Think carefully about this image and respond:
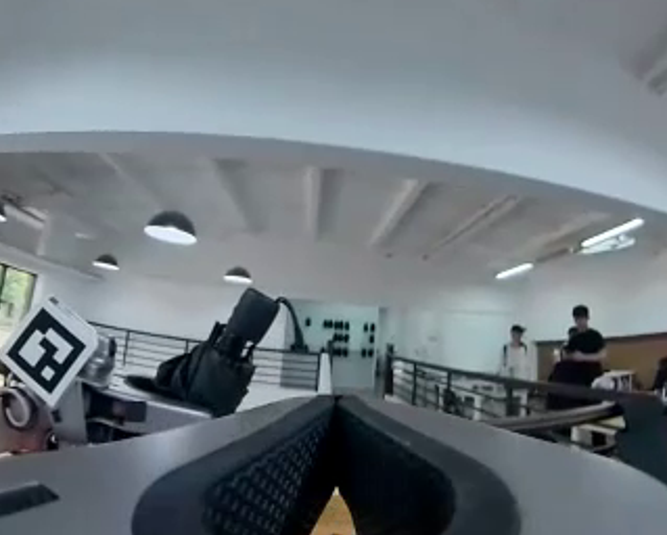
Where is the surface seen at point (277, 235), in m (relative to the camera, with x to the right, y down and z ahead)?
(-1.233, -0.695, 6.832)

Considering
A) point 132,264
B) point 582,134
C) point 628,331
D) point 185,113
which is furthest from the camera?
point 132,264

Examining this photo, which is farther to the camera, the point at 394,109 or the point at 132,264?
the point at 132,264

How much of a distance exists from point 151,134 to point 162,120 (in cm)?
8.8

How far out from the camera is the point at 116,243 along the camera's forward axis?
6439 millimetres

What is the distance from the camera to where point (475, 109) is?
1525 mm

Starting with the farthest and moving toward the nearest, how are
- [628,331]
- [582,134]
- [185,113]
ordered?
[628,331]
[582,134]
[185,113]

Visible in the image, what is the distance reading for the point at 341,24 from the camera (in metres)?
1.584

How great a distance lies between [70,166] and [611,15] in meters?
6.970

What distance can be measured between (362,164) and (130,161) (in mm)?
4220

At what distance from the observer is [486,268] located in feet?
23.283

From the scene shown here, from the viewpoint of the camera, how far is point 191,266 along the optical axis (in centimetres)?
655.0

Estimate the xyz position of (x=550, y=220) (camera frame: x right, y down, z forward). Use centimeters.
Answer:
(366.8, -74.0, 465.2)

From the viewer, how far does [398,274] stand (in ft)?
22.694

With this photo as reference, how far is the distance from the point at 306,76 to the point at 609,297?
6.449m

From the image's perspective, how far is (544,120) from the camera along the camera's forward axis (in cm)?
157.1

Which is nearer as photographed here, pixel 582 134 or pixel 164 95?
pixel 164 95

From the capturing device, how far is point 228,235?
6723 mm

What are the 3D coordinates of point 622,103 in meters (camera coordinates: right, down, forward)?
(2.246, -1.235, 1.726)

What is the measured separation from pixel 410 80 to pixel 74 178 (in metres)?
5.739

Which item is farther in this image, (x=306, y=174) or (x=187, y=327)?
(x=187, y=327)

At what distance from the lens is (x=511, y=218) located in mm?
4846

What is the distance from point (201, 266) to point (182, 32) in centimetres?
558.9
